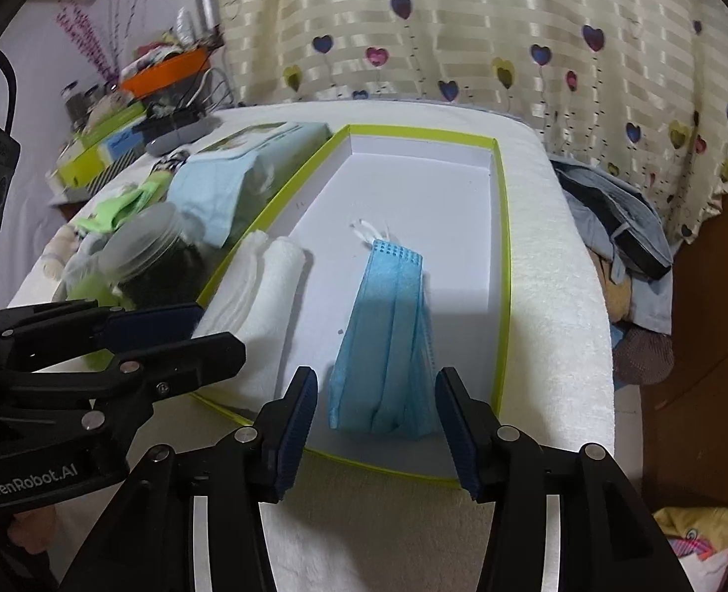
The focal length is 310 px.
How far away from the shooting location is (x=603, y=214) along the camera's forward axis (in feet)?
1.341

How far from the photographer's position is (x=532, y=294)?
17.0cm

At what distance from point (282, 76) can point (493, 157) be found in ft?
1.949

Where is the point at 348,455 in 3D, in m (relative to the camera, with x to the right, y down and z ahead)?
(-0.007, 0.072, 0.124)

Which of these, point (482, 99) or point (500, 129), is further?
point (482, 99)

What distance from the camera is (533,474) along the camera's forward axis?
0.057 metres

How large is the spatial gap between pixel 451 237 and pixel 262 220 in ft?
0.431

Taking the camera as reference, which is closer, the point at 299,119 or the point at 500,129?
the point at 500,129

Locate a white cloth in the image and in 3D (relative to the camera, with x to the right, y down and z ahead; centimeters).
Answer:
[554,284], at (12.5, -0.8, 17.3)

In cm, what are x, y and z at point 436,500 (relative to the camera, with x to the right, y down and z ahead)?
(3.0, 8.7, 10.7)

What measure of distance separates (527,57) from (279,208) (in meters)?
0.601

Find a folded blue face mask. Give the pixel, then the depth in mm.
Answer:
(386, 343), 132 mm

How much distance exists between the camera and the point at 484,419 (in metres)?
0.082

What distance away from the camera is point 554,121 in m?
0.500

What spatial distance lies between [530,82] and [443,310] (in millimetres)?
614

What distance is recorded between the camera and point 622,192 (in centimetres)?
40.7

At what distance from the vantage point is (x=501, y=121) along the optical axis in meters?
0.374

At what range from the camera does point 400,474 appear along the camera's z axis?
4.43 inches

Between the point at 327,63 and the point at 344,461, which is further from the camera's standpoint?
the point at 327,63
